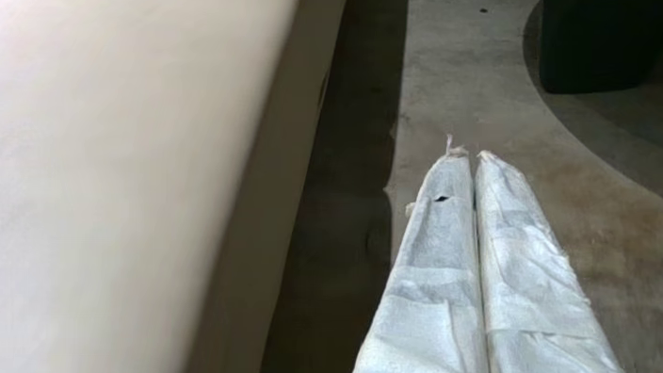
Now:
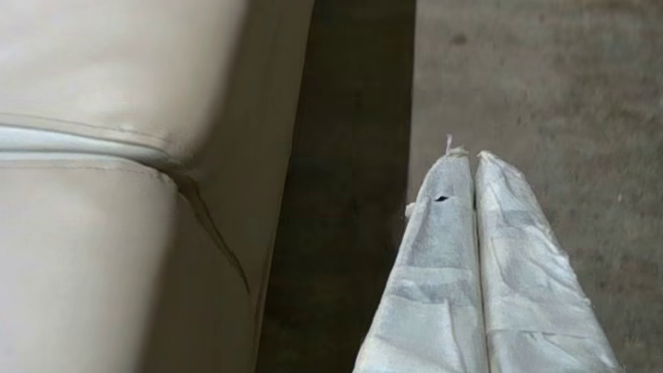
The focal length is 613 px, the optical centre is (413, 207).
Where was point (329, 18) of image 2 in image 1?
[296, 291]
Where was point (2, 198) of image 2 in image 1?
out of view
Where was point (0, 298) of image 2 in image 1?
out of view
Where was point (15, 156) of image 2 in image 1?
out of view
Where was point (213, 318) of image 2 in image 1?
out of view
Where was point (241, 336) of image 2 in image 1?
out of view
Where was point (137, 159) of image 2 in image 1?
out of view
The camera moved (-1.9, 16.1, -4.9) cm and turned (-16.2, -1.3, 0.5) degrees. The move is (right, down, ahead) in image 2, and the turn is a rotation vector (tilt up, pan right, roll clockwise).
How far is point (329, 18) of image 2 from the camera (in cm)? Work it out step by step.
In image 1: (296, 291)
Lens distortion: small
Without the rotation = (296, 291) rotated by (16.2, 1.3, -0.5) degrees = (310, 117)
Parallax in y = 117 − 18 = 99 px
Pixels from centre = 117 − 207 = -90 px
Depth = (focal length × move down − pixels from centre × move ahead) / parallax = (613 × 16.1 − (-90) × (-4.9)) / 99 = (9869.3 − 441) / 99 = 9428.3 / 99 = 95.2 cm
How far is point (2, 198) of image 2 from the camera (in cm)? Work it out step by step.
In image 1: out of view, so can't triangulate
Estimated depth ≈ 31.3 cm
